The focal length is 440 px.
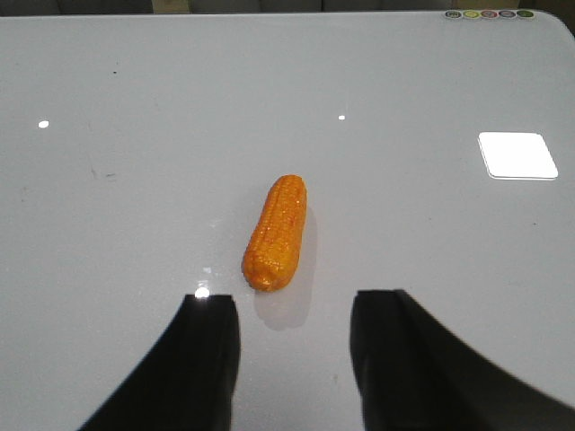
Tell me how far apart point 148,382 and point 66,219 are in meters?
0.425

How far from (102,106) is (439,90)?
1.468 feet

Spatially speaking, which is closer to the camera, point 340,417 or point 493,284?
point 340,417

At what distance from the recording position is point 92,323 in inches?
14.89

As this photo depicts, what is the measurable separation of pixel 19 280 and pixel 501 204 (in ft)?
1.541

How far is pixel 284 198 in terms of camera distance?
0.416m

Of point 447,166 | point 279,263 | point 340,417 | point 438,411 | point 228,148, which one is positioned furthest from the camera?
point 228,148

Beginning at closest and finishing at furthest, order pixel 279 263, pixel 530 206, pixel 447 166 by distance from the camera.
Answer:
pixel 279 263
pixel 530 206
pixel 447 166

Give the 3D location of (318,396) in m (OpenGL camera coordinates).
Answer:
(0.025, -0.143, -0.332)

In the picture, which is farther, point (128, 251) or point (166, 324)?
point (128, 251)

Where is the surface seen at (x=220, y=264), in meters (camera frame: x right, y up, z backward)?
(-0.060, -0.056, -0.415)

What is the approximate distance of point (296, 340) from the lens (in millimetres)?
362

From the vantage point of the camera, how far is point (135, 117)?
57.4 centimetres

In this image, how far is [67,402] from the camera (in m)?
0.336

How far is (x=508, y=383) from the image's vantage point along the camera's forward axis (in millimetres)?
76

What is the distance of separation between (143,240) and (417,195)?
11.13 inches

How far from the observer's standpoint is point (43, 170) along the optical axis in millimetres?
509

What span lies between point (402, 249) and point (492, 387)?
1.154ft

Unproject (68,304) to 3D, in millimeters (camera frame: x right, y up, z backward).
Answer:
(-189, -87, -391)

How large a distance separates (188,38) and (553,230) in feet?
1.893

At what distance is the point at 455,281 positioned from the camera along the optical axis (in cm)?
39.3

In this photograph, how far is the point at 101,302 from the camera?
392 mm

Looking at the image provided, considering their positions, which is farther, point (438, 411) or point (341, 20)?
point (341, 20)
